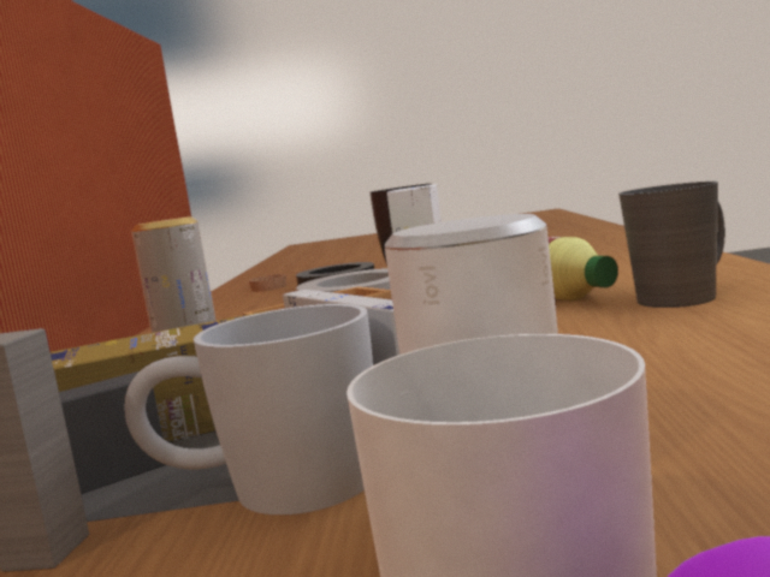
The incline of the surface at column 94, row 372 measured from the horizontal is 90 deg.
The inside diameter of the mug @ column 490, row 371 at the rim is 8.3 cm.
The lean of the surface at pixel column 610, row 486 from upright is 2 deg.
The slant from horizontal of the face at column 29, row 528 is 90 deg.
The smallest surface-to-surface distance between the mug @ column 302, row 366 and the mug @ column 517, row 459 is 5.1 cm.
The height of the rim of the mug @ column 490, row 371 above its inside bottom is 7.7 cm.
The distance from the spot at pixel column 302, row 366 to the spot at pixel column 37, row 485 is 12.2 cm.
